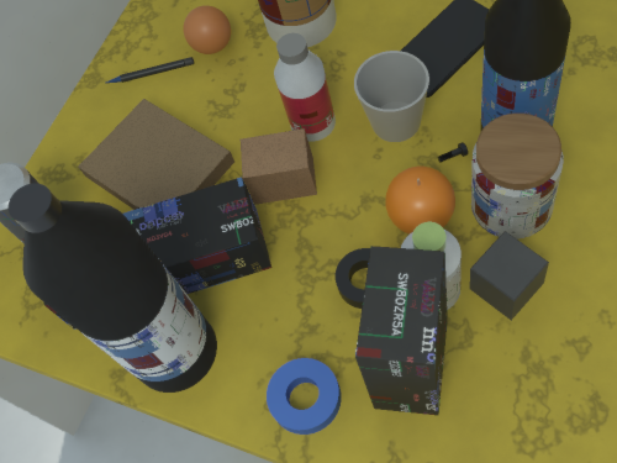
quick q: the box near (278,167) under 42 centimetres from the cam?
no
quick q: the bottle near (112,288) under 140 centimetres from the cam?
yes
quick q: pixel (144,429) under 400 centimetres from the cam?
yes
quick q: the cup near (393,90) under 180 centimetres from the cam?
yes
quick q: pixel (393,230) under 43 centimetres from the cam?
no
